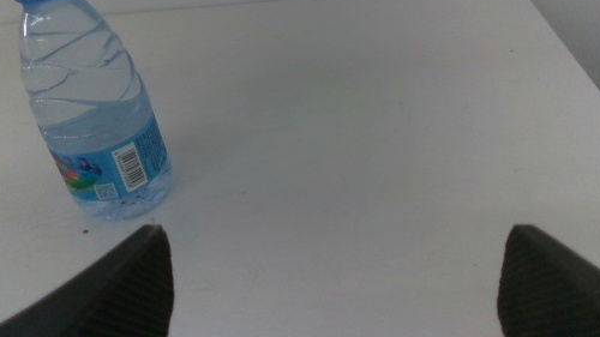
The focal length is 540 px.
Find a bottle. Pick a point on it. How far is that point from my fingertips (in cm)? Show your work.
Where the fingertips would meet: at (337, 265), depth ≈ 11.9 cm
Bottle: at (89, 101), depth ≈ 30.5 cm
Forward = object depth - fingertip depth = 30.5 - 11.9 = 18.6 cm
Right of the fingertips ≈ -12.9 cm
Down from the fingertips ≈ -4.2 cm
Total distance = √(forward² + right² + down²) = √(18.6² + (-12.9)² + (-4.2)²) = 23.0 cm
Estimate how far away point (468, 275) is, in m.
0.294
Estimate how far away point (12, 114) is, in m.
0.472
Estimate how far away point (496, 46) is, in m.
0.494
